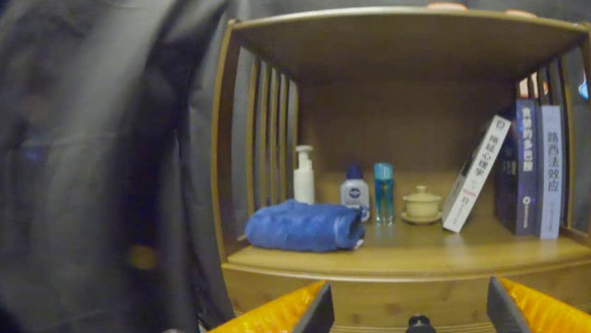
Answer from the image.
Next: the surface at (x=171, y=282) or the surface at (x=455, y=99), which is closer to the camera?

The surface at (x=455, y=99), it seems.

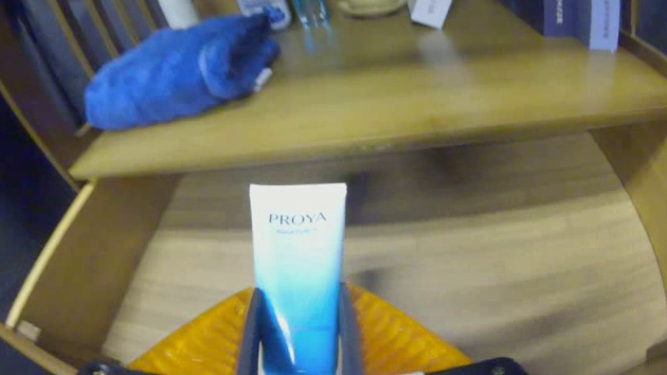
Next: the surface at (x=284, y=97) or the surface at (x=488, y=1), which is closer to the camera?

The surface at (x=284, y=97), it seems.

